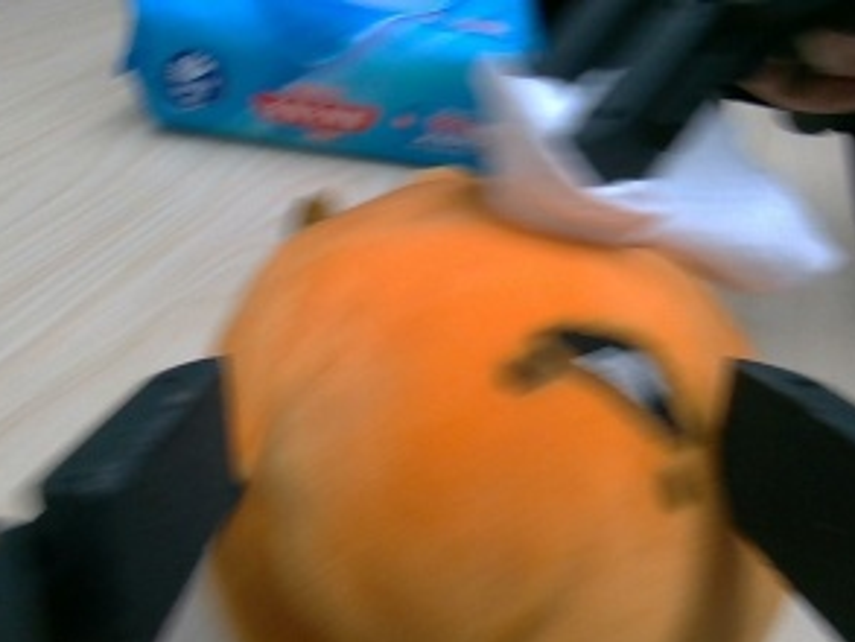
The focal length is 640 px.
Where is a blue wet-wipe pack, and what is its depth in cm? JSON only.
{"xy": [334, 77], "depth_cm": 29.8}
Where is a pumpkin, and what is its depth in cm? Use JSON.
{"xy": [480, 547], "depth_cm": 8.3}
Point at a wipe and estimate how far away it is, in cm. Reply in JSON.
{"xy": [710, 211], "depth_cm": 12.7}
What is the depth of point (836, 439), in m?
0.071
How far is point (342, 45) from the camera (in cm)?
29.1
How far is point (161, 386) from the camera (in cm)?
7.9
